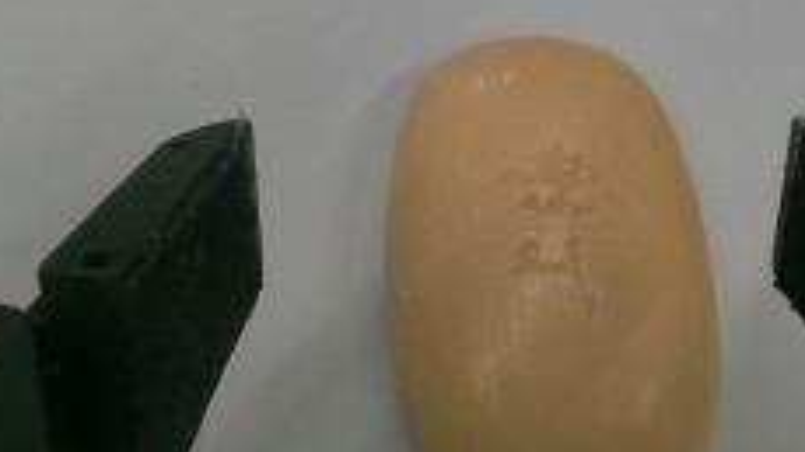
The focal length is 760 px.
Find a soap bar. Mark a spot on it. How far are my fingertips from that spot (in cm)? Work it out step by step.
Where the fingertips would meet: pixel (502, 173), depth ≈ 11.4 cm
Soap bar: pixel (547, 264), depth ≈ 12.7 cm
Ahead = object depth - fingertip depth = 12.7 - 11.4 = 1.3 cm
Right of the fingertips ≈ 0.9 cm
Down from the fingertips ≈ 1.6 cm
Distance = √(ahead² + right² + down²) = √(1.3² + 0.9² + 1.6²) = 2.2 cm
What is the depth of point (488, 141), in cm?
13.9
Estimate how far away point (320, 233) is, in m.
0.154
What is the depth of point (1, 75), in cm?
17.0
